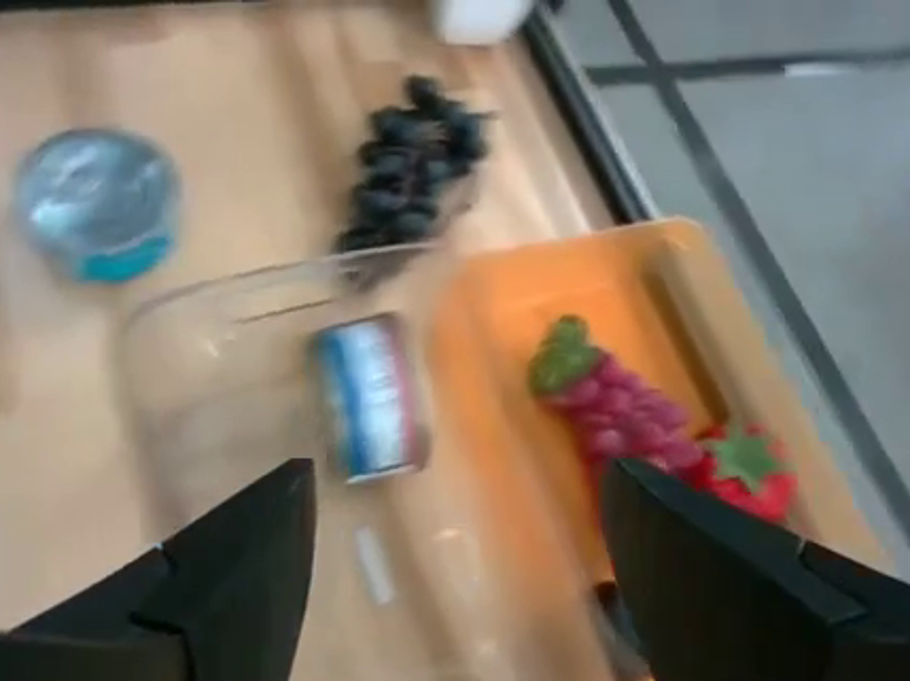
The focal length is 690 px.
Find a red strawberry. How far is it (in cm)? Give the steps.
Pixel: (739, 474)
Endpoints: (705, 448), (793, 489)
Apparent size = sqrt((793 - 705)^2 + (489 - 448)^2) = 97 px
True size: about 5.6 cm
Depth = focal length * true size / apparent size = 690 * 5.6 / 97 = 39.8 cm
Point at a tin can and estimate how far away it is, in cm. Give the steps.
Pixel: (361, 359)
Endpoints: (356, 320), (387, 476)
Apparent size = sqrt((387 - 356)^2 + (476 - 320)^2) = 159 px
True size: about 7.7 cm
Depth = focal length * true size / apparent size = 690 * 7.7 / 159 = 33.4 cm
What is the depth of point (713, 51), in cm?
203.1
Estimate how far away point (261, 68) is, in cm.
48.6
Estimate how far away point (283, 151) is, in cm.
46.3
